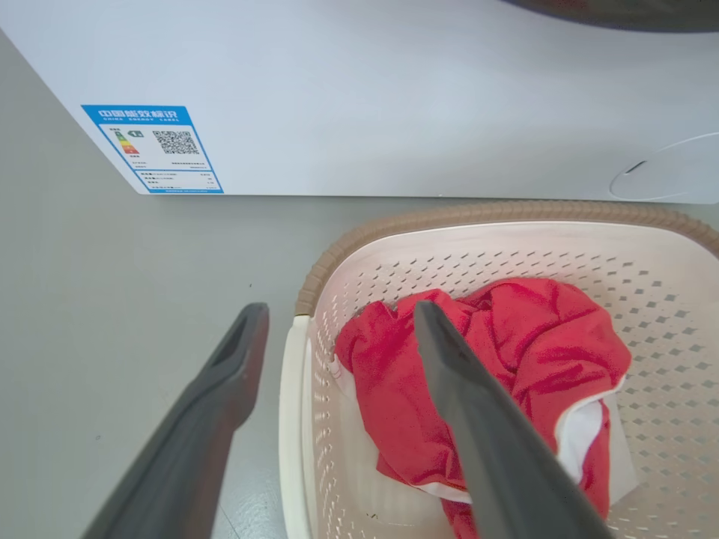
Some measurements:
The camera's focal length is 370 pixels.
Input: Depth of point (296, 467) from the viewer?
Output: 16.5 cm.
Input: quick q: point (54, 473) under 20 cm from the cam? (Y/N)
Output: N.
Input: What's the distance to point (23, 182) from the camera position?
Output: 35.5 cm.
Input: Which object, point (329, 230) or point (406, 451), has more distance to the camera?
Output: Point (329, 230).
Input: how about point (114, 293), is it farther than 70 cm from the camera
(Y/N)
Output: N.
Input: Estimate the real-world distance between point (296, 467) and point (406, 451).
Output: 14.4 cm.
